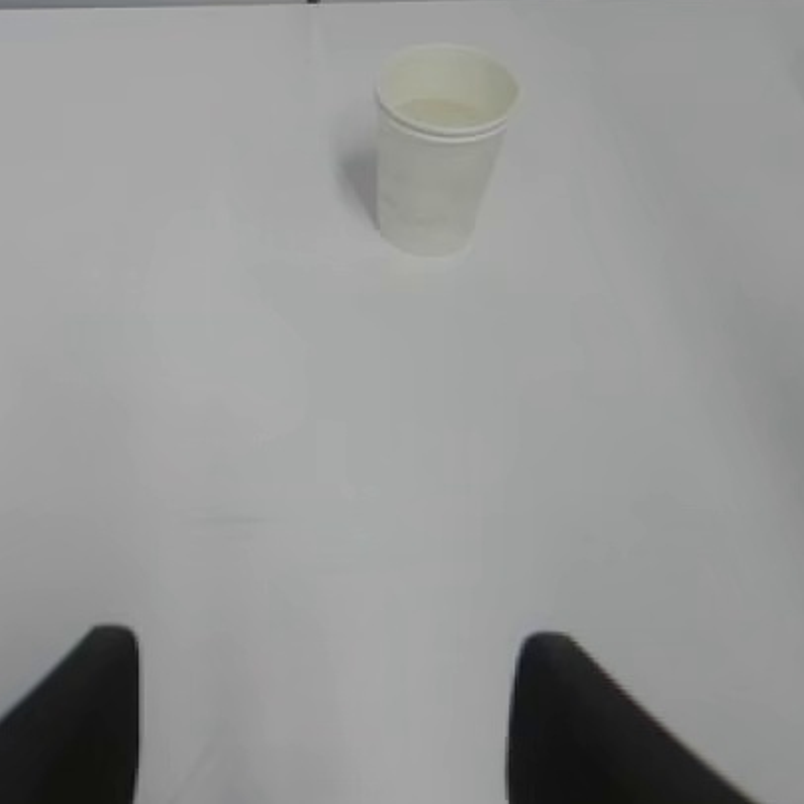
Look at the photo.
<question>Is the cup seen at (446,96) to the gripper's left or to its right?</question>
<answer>Right.</answer>
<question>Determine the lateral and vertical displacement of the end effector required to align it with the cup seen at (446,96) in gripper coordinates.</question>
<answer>Right by 6.2 centimeters, up by 4.7 centimeters.</answer>
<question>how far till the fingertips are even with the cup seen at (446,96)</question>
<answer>42.8 centimeters.</answer>
